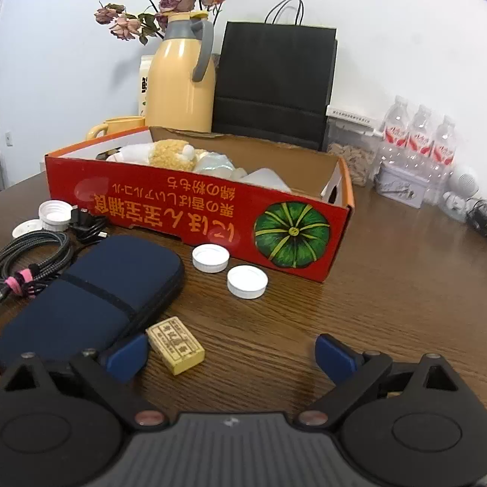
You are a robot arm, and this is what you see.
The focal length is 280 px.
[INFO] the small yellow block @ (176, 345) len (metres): 0.033
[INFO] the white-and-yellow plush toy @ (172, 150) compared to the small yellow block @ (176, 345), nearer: small yellow block
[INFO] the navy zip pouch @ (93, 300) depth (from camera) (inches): 5.6
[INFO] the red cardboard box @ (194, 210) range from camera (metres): 0.226
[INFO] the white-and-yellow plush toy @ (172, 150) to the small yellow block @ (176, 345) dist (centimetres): 22.5
